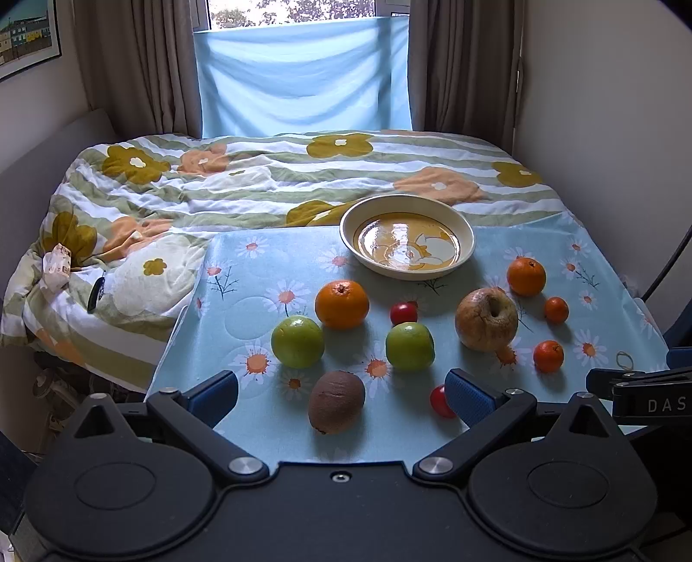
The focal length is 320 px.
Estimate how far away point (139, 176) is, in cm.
102.9
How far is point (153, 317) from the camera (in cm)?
67.6
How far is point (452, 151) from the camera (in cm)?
117.7
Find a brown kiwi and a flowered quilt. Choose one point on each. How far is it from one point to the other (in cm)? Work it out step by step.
Brown kiwi: pixel (337, 397), depth ≈ 28.5 cm
Flowered quilt: pixel (138, 209), depth ≈ 96.5 cm
Offset across the image ≈ 83.6 cm
Depth offset = 96.5 - 28.5 = 68.0 cm
Distance = sqrt(offset across the image^2 + depth offset^2) = sqrt(83.6^2 + 68.0^2) = 107.8 cm
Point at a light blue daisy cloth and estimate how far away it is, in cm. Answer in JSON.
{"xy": [255, 278], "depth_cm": 45.0}
